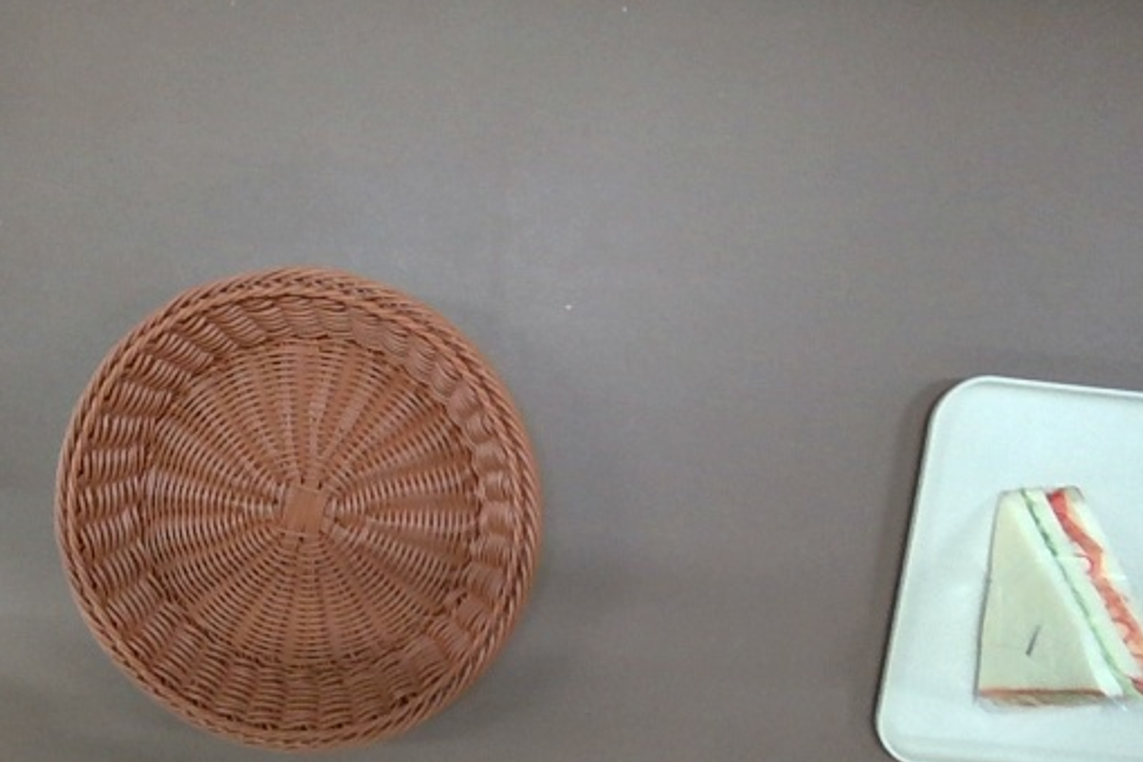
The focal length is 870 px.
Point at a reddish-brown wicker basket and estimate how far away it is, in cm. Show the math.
Location: (299, 502)
Edges: (57, 508), (537, 508)
Span in pixels = 537 - 57 = 480 px
True span ≈ 29.0 cm
Depth = focal length × true span / span in pixels = 870 × 29.0 / 480 = 52.6 cm
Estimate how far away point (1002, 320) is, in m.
0.56
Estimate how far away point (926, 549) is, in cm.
57.8
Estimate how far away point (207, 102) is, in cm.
54.3
